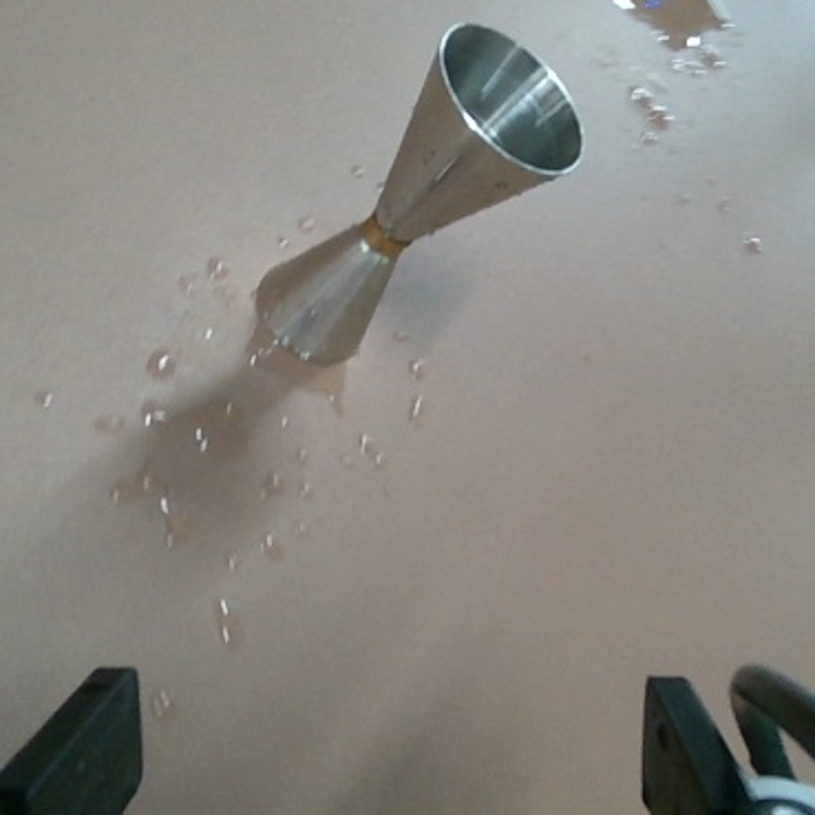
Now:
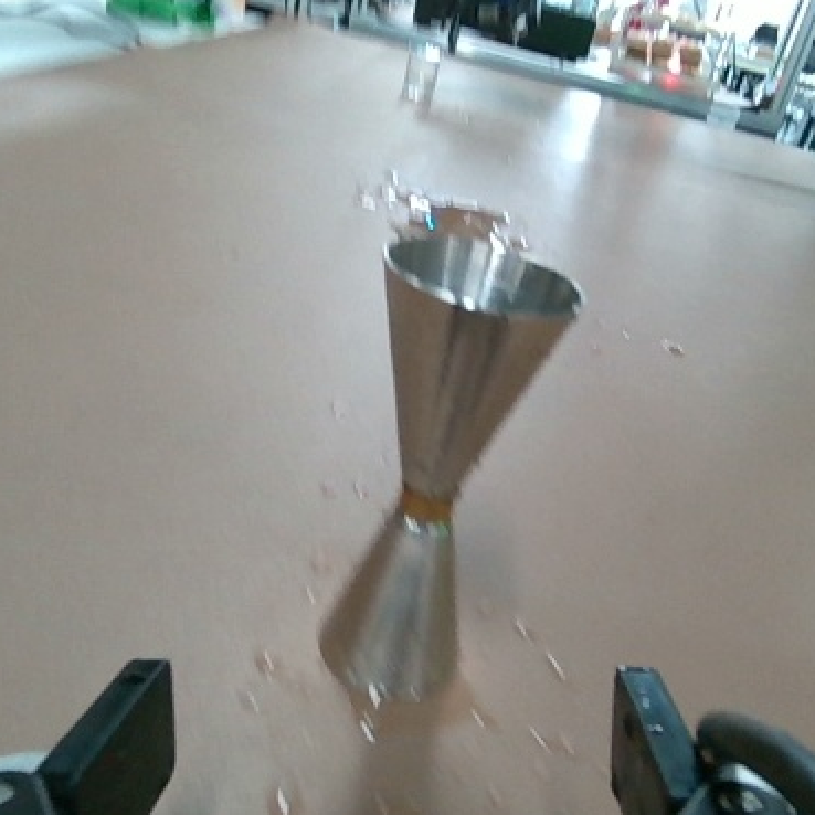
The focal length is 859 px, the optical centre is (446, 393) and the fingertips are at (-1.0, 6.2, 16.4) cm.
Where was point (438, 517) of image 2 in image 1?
[386, 253]
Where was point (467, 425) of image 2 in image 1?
[433, 203]
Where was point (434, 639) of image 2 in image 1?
[335, 330]
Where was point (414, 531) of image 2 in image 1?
[363, 250]
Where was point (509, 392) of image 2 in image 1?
[472, 201]
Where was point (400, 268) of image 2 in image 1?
[444, 61]
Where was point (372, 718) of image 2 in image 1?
[262, 351]
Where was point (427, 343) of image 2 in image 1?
[431, 127]
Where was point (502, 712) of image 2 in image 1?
[353, 408]
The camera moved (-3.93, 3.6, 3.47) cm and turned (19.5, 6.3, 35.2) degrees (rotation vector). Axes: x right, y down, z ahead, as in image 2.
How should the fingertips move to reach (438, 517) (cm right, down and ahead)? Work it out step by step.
In image 1: (386, 253)
Lens distortion: small
With the camera's turn undone = (386, 253) rotated by (-19.5, -6.3, -35.2) degrees = (311, 622)
Disparity in x = 311 − 438 = -127 px
Pixels from centre = 311 − 446 = -135 px
Depth = (focal length × move right − pixels from centre × move ahead) ÷ disparity = (859 × (-3.93) − (-135) × 3.47) ÷ (-127) = (-3375.87 − (-468.45)) ÷ (-127) = -2907.42 ÷ (-127) = 22.9 cm
Right of the camera = (x − centre x) × depth ÷ focal length = (438 − 446) × 22.9 ÷ 859 = -0.2 cm
Down from the camera = (y − centre y) × depth ÷ focal length = (517 − 393) × 22.9 ÷ 859 = 3.3 cm
Offset = (right, down, depth) − fingertips = (-0.2, 3.3, 22.9) − (-1.0, 6.2, 16.4) = (0.8, -2.9, 6.5) cm
Between the fingers? no
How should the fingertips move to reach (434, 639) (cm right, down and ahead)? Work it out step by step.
In image 1: (335, 330)
Lens distortion: small
With the camera's turn undone = (335, 330) rotated by (-19.5, -6.3, -35.2) degrees = (309, 724)
Disparity in x = 309 − 434 = -125 px
Pixels from centre = 309 − 446 = -137 px
Depth = (focal length × move right − pixels from centre × move ahead) ÷ disparity = (859 × (-3.93) − (-137) × 3.47) ÷ (-125) = (-3375.87 − (-475.39)) ÷ (-125) = -2900.48 ÷ (-125) = 23.2 cm
Right of the camera = (x − centre x) × depth ÷ focal length = (434 − 446) × 23.2 ÷ 859 = -0.3 cm
Down from the camera = (y − centre y) × depth ÷ focal length = (639 − 393) × 23.2 ÷ 859 = 6.6 cm
Offset = (right, down, depth) − fingertips = (-0.3, 6.6, 23.2) − (-1.0, 6.2, 16.4) = (0.7, 0.4, 6.8) cm
Between the fingers? no
